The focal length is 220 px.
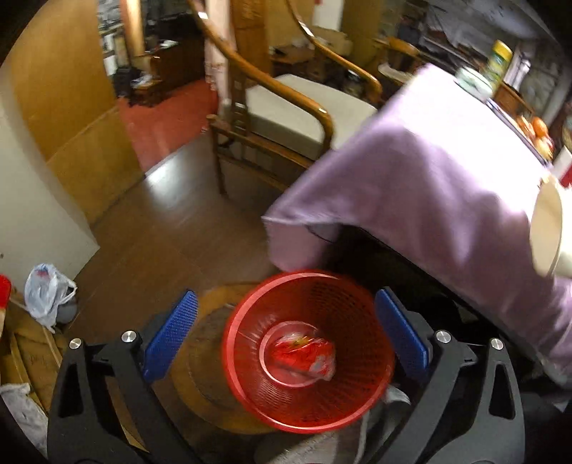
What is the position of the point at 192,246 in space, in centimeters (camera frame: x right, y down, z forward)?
(-40.9, 7.8, 89.7)

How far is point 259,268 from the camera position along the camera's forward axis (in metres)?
0.879

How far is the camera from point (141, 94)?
201.3 centimetres

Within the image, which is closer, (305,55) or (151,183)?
(151,183)

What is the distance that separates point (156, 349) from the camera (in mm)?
61

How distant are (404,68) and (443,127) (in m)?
2.312

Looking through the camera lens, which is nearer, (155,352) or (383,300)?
(155,352)

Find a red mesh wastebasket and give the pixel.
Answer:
(250, 389)

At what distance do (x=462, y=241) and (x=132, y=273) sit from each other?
3.481ft

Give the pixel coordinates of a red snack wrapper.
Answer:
[304,355]

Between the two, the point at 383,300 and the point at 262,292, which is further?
the point at 262,292

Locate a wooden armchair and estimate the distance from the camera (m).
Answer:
(286, 114), 0.632 m

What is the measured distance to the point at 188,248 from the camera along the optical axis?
0.891 metres

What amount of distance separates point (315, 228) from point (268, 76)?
0.467 m

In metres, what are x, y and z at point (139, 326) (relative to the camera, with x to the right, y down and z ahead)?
(-0.583, 0.388, 0.662)

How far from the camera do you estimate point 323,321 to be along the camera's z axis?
13.25 inches

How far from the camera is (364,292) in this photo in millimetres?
264

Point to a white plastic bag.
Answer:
(47, 292)

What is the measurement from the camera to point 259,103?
662 millimetres

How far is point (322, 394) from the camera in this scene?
0.816ft

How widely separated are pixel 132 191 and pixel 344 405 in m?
1.392
